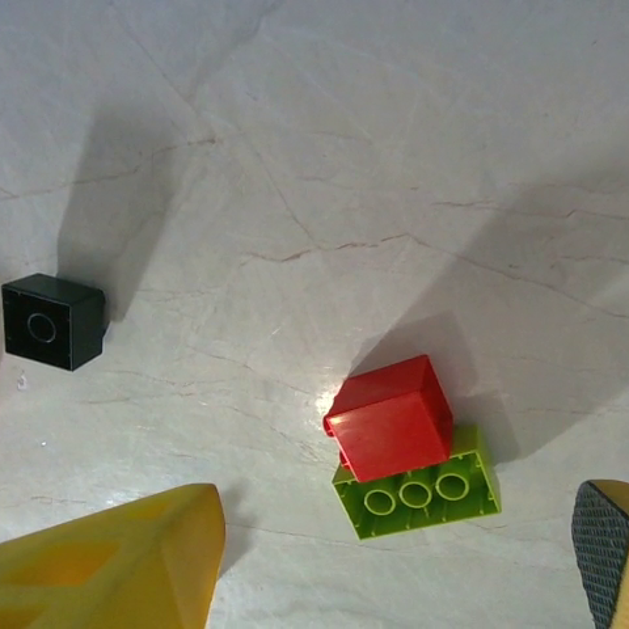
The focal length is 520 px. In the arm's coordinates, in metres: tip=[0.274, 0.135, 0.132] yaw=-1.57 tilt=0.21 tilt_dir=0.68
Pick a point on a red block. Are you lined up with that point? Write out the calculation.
Red block: pixel (391, 419)
Going straight down, the gripper lands at: (436, 316)
Offset right in the image ≈ -0.015 m
Offset up in the image ≈ -0.032 m
Image right, in the arm's axes = (cos(yaw), sin(yaw)) = (cos(-1.57), sin(-1.57)) = (0.001, -1.000)
Image up, in the arm's axes = (-sin(yaw), cos(yaw)) = (1.000, 0.001)
Move = offset right × image right + offset up × image up = -0.015 × (0.001, -1.000) + (-0.032) × (1.000, 0.001) = (-0.032, 0.015) m
New position = tip + move = (0.274, 0.135) + (-0.032, 0.015) = (0.242, 0.150) m
Distance to move = √((-0.032)² + 0.015²) = 0.035 m
Lined up (within 0.02 m)? 0.035 ≥ 0.02, so no
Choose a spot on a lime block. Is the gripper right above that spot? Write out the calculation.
Lime block: pixel (416, 494)
Going straight down, the gripper lands at: (436, 316)
Offset right in the image ≈ -0.008 m
Offset up in the image ≈ -0.076 m
Image right, in the arm's axes = (cos(yaw), sin(yaw)) = (cos(-1.57), sin(-1.57)) = (0.001, -1.000)
Image up, in the arm's axes = (-sin(yaw), cos(yaw)) = (1.000, 0.001)
Move = offset right × image right + offset up × image up = -0.008 × (0.001, -1.000) + (-0.076) × (1.000, 0.001) = (-0.076, 0.008) m
New position = tip + move = (0.274, 0.135) + (-0.076, 0.008) = (0.198, 0.143) m
Distance to move = √((-0.076)² + 0.008²) = 0.076 m
Lined up (within 0.02 m)? 0.076 ≥ 0.02, so no
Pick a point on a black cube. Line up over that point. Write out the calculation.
Black cube: pixel (53, 320)
Going straight down, the gripper lands at: (436, 316)
Offset right in the image ≈ -0.156 m
Offset up in the image ≈ 0.000 m
Image right, in the arm's axes = (cos(yaw), sin(yaw)) = (cos(-1.57), sin(-1.57)) = (0.001, -1.000)
Image up, in the arm's axes = (-sin(yaw), cos(yaw)) = (1.000, 0.001)
Move = offset right × image right + offset up × image up = -0.156 × (0.001, -1.000) + 0.000 × (1.000, 0.001) = (0.000, 0.156) m
New position = tip + move = (0.274, 0.135) + (0.000, 0.156) = (0.274, 0.291) m
Distance to move = √(0.000² + 0.156²) = 0.156 m
Lined up before the move (within 0.02 m)? 0.156 ≥ 0.02, so no
